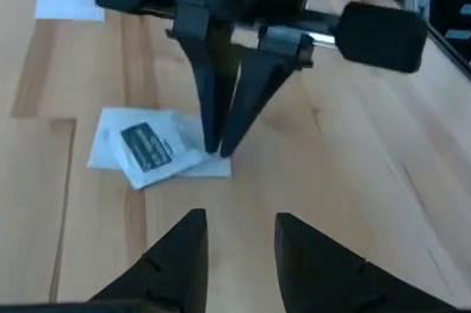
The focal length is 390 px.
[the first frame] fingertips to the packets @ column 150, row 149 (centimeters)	15.0
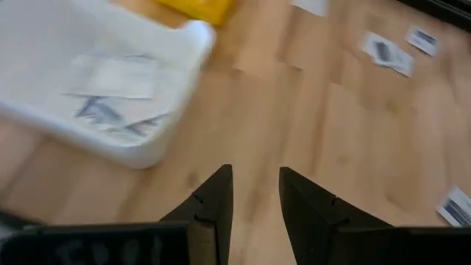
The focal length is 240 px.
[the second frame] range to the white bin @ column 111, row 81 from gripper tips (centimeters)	21.4
